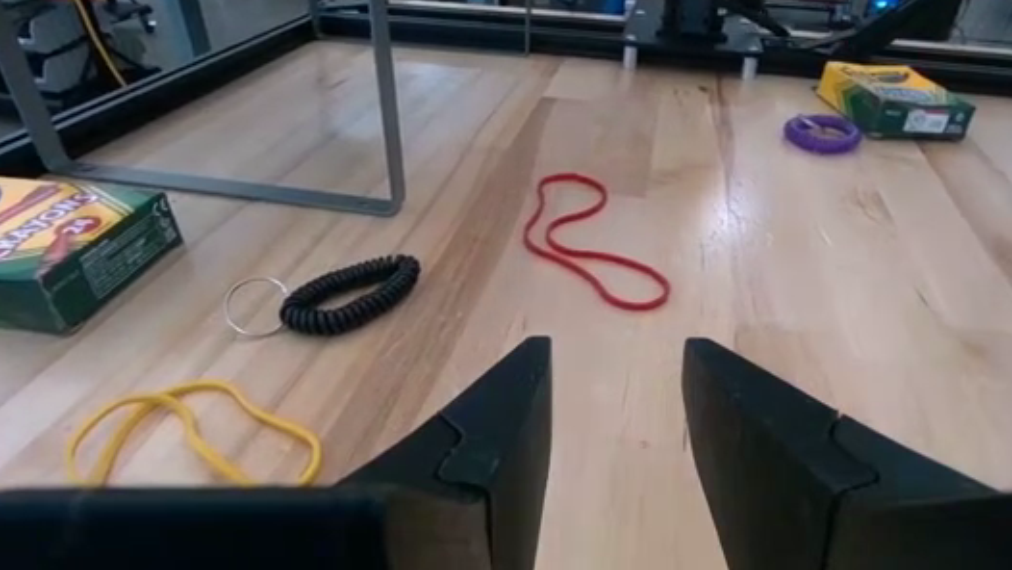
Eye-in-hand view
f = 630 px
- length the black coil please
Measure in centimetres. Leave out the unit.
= 5.7
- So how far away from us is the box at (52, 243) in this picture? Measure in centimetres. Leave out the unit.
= 24.6
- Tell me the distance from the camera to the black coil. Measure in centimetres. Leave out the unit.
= 27.8
